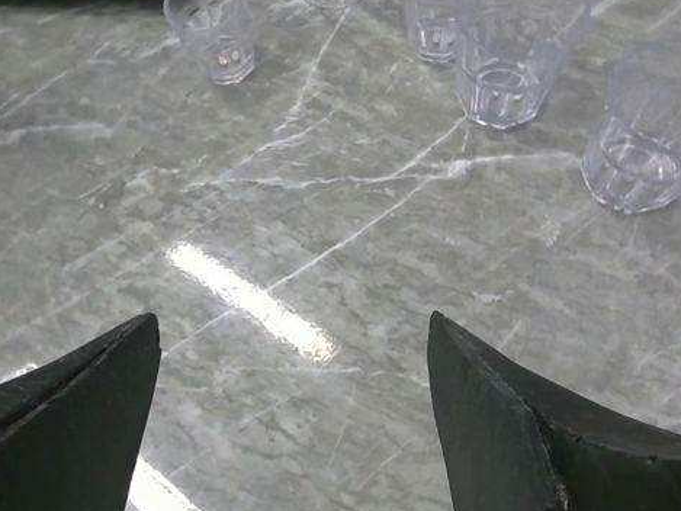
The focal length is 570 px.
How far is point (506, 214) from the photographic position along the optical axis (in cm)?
41.6

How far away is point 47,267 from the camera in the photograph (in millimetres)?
437

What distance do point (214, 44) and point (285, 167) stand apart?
0.122 metres

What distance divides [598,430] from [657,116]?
0.407 m

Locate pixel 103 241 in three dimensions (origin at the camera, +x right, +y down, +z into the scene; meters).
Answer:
(-0.186, -0.011, 0.440)

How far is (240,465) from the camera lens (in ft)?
1.206

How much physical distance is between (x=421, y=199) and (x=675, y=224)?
0.567ft

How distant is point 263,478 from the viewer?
363 mm

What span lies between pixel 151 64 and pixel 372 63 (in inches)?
7.77

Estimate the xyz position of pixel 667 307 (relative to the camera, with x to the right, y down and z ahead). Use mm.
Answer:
(212, 34, 381)

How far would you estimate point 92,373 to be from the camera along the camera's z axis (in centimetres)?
10.2

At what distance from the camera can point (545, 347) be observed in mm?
378

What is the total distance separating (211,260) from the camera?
425 millimetres

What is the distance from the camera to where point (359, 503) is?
0.353m

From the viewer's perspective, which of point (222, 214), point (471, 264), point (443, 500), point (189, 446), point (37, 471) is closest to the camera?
point (37, 471)

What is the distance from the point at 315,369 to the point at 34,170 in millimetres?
300

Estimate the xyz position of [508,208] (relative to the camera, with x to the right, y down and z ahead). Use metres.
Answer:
(0.121, -0.034, 0.418)

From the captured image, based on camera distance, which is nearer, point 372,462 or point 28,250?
point 372,462

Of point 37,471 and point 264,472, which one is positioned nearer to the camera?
point 37,471

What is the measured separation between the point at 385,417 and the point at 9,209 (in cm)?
34.9

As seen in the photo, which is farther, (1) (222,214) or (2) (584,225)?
(1) (222,214)

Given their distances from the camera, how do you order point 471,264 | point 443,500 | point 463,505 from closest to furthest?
point 463,505 < point 443,500 < point 471,264

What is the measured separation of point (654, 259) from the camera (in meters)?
0.393
